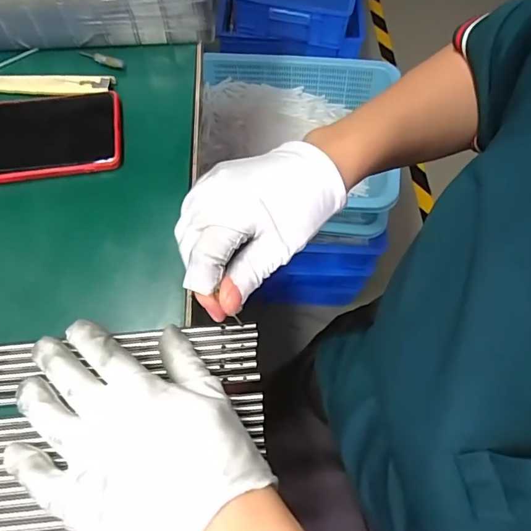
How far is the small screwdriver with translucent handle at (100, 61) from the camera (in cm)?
40.8
